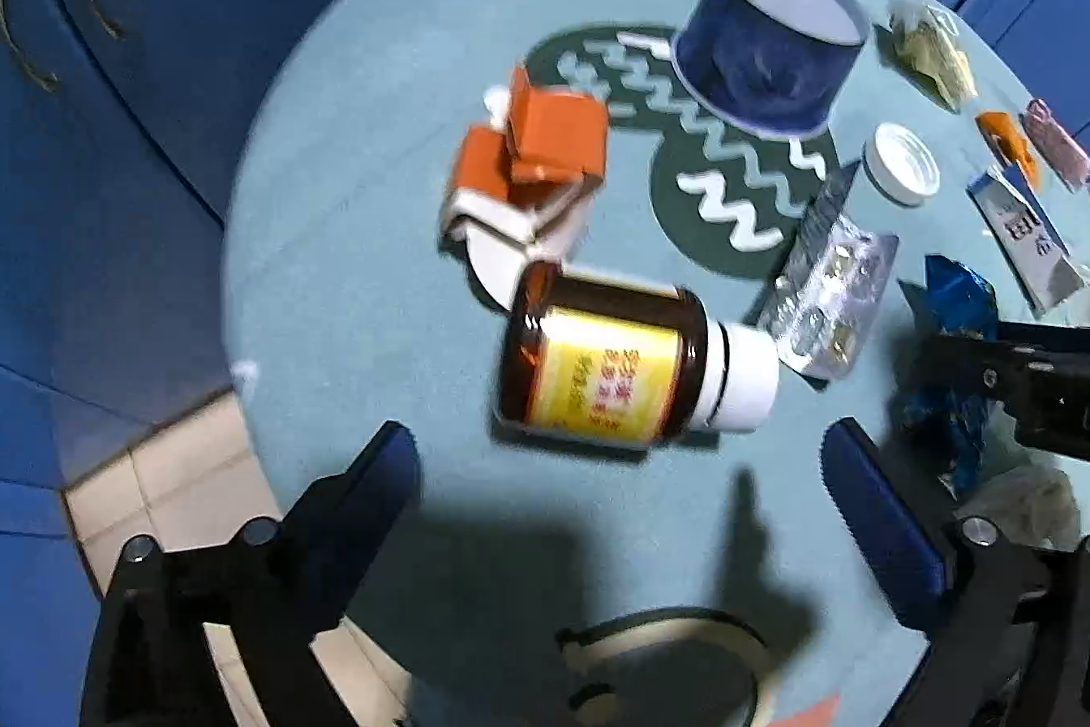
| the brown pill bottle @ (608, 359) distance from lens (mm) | 112 |
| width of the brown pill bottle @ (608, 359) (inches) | 1.6 |
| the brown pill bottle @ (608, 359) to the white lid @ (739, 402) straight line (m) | 0.039 |
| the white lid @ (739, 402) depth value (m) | 0.126 |
